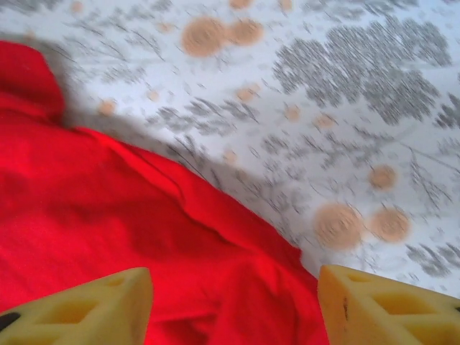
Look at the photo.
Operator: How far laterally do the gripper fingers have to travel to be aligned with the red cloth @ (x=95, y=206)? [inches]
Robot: left 3.9 in
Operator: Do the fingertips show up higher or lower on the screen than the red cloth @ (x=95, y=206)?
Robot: lower
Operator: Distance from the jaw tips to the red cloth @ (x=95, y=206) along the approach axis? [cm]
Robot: 10.2 cm
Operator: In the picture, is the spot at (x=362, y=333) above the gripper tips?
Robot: no
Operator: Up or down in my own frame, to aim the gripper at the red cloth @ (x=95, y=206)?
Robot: down
